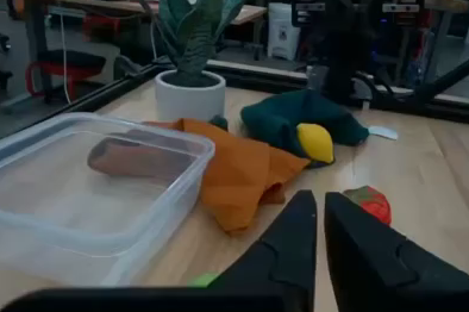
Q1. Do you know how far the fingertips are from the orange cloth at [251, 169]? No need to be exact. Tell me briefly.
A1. 264 mm.

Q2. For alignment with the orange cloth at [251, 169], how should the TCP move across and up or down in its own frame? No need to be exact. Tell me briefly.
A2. It's 43 mm to the left and 92 mm down.

